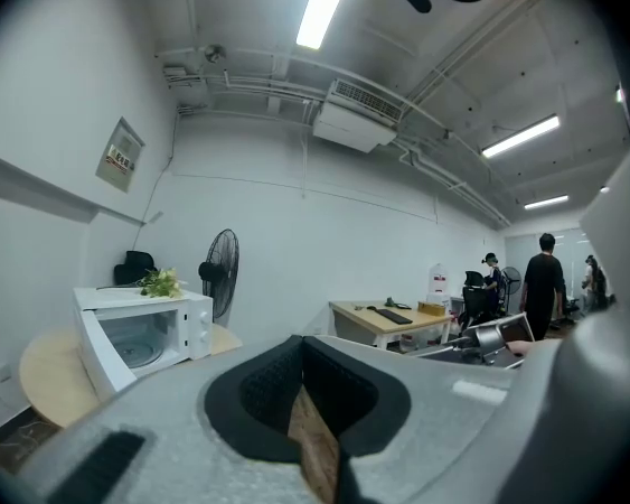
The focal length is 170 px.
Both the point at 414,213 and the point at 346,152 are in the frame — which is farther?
the point at 414,213

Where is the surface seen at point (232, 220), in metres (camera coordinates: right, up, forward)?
(-0.941, 0.369, 1.780)

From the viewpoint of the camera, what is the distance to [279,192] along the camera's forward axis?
1993mm

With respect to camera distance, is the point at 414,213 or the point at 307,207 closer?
the point at 307,207

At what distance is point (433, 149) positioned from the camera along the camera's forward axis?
8.211ft

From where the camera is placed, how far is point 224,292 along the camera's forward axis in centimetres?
145.4

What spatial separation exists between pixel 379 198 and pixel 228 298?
246.3 cm

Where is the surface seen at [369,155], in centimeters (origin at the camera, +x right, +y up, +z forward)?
(91.0, 157.4, 250.2)

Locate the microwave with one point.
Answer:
(144, 335)

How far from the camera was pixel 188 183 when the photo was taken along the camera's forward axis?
1.624 meters

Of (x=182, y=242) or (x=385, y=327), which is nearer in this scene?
(x=385, y=327)

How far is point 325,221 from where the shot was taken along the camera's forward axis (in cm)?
216.8

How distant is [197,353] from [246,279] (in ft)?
4.314

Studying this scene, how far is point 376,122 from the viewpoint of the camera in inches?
66.87

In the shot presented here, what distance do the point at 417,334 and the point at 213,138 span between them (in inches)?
156.18

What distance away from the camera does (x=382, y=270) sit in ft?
7.918

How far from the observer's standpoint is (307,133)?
2.171 m

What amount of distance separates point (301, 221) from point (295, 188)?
43.2 centimetres
